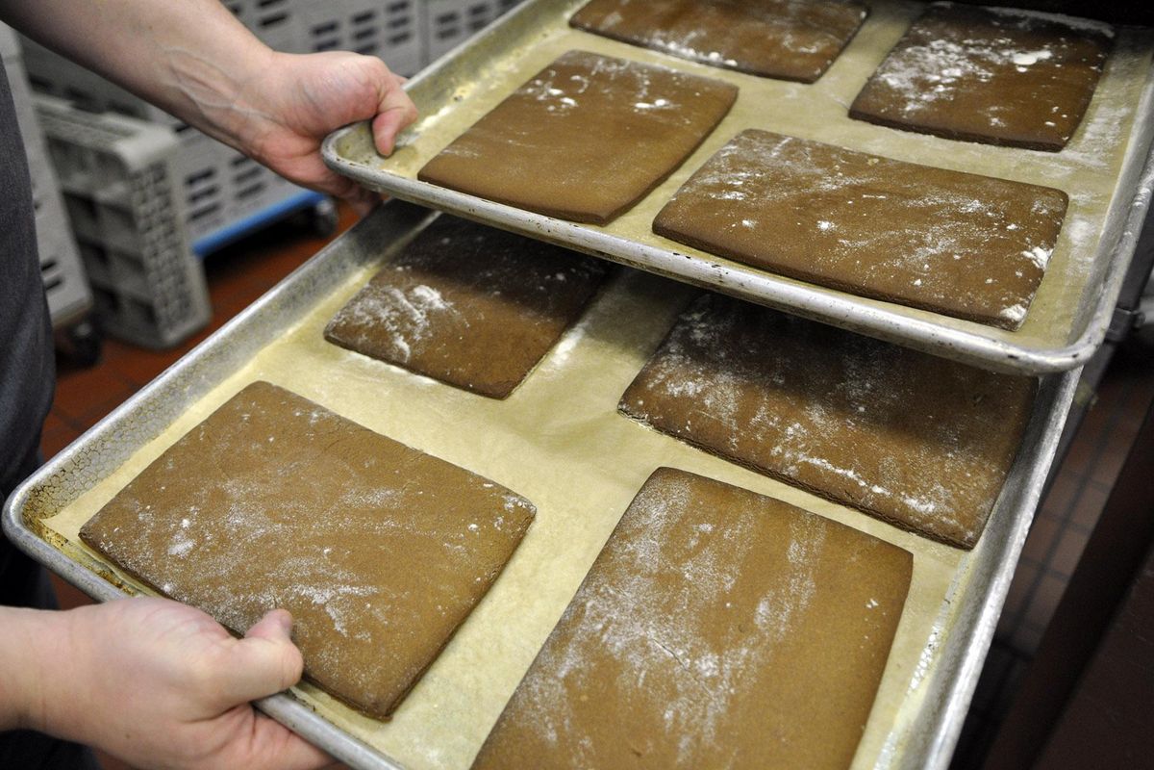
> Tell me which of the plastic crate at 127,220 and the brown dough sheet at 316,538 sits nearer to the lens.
Comparing the plastic crate at 127,220 with the brown dough sheet at 316,538, the nearer to the camera is the brown dough sheet.
